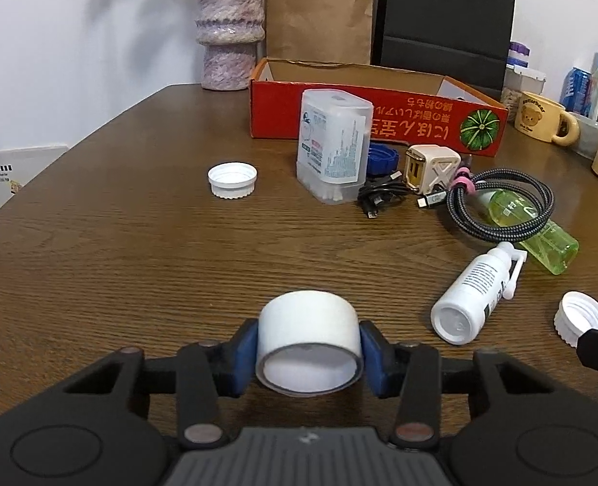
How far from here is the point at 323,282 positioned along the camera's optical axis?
0.708 ft

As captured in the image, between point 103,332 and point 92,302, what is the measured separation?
2.7cm

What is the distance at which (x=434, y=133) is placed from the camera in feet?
1.34

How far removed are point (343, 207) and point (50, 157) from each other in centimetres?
94.8

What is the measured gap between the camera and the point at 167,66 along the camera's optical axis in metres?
0.71

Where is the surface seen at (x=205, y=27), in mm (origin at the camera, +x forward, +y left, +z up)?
(555, 172, 388)

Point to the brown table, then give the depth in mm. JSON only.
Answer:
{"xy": [119, 255], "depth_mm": 227}

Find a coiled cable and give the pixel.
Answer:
(501, 207)

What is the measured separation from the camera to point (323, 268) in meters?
0.23

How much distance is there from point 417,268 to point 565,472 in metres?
0.20

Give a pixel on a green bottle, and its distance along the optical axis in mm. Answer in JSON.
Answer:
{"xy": [553, 247], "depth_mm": 218}

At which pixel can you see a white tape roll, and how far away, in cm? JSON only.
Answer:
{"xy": [308, 323], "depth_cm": 12.9}

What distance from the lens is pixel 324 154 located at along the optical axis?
0.27m

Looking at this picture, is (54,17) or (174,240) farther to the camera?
(54,17)

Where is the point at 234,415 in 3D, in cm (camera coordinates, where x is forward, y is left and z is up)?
(14.1, 2.8, -7.4)

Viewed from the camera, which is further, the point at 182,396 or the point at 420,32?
the point at 420,32

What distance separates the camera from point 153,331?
0.18 metres

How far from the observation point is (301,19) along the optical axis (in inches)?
23.24

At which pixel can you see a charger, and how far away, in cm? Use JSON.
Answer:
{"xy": [431, 163], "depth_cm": 29.4}

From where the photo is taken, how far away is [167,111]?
1.684ft

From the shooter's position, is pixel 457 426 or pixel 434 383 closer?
pixel 434 383

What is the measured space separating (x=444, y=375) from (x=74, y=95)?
988mm

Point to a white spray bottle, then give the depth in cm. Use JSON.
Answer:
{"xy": [477, 299], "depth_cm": 16.9}
